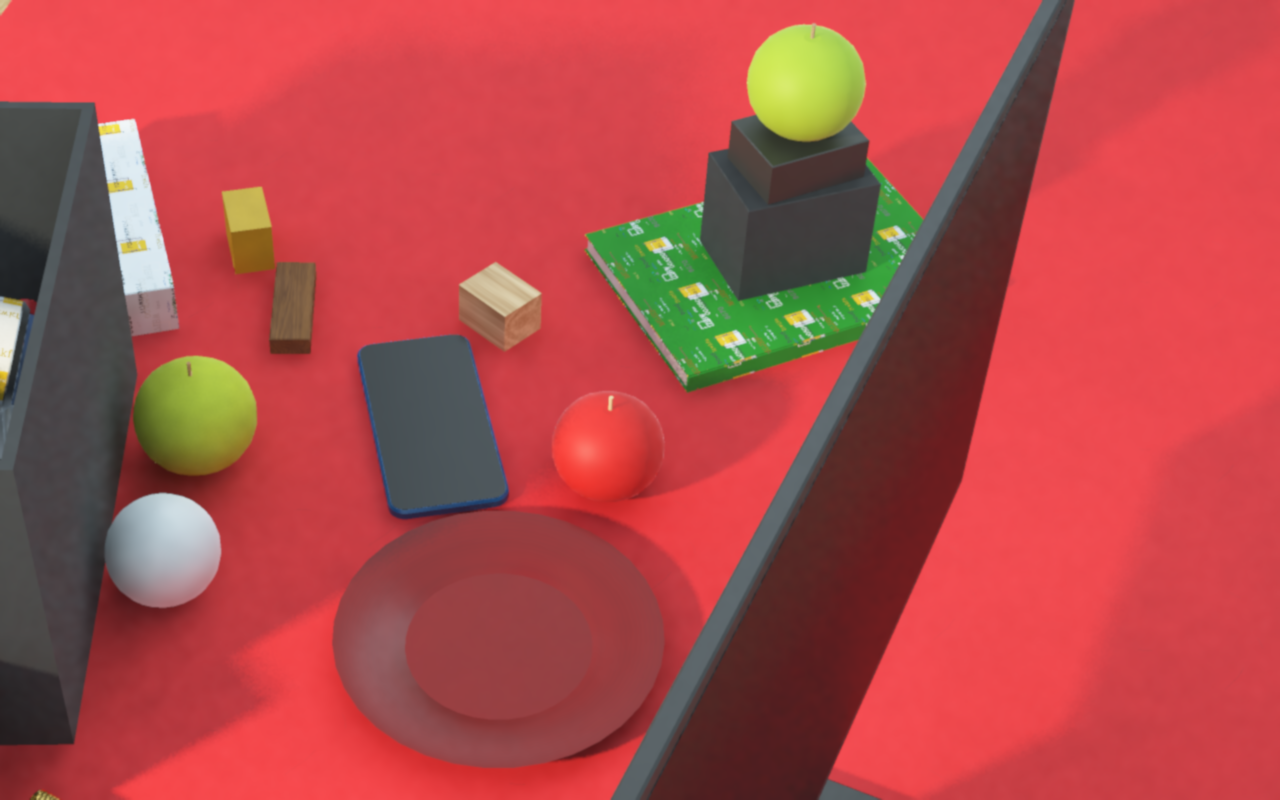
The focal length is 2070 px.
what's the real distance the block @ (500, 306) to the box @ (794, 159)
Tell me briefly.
0.22m or so.
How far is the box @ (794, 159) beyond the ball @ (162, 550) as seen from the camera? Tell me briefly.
The box @ (794, 159) is farther by 0.18m.
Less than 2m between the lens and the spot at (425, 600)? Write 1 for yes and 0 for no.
1
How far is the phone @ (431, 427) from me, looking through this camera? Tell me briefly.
It's 1.34m away.
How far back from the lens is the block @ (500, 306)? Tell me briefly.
Roughly 1.39m.
